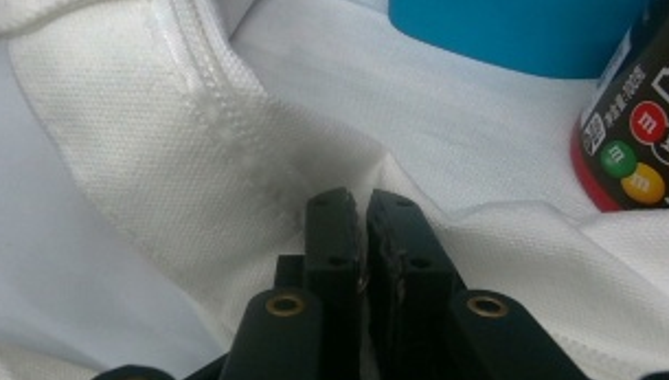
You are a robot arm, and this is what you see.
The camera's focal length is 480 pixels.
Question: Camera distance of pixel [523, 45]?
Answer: Somewhere near 154 millimetres.

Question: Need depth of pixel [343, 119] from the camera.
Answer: Approximately 149 millimetres.

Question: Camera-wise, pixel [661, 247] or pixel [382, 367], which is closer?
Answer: Pixel [382, 367] is closest.

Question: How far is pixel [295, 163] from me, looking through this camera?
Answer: Depth: 95 millimetres.

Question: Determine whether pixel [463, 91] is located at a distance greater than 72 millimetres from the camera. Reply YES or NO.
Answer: YES

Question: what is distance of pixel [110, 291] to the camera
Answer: I'd estimate 116 millimetres.

